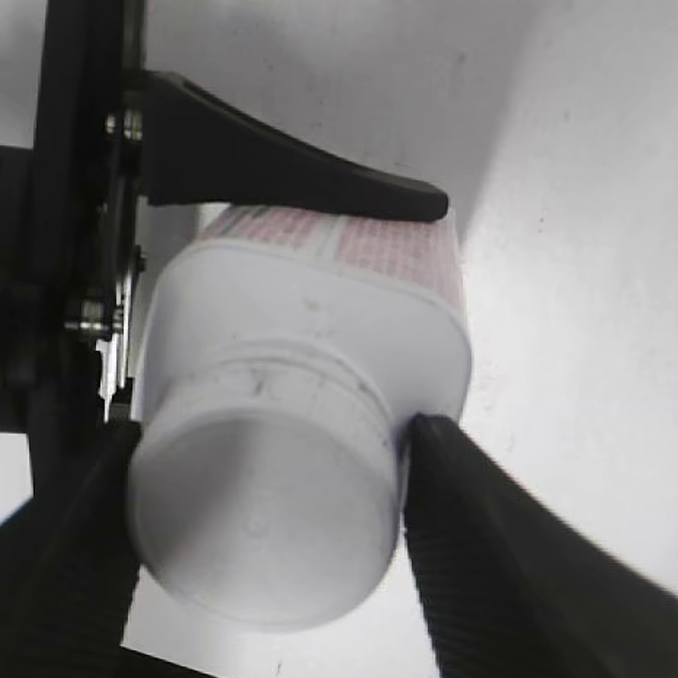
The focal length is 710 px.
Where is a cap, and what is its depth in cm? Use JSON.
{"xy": [261, 509], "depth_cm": 9.5}
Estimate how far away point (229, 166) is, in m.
0.140
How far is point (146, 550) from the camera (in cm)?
10.0
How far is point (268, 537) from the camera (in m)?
0.096
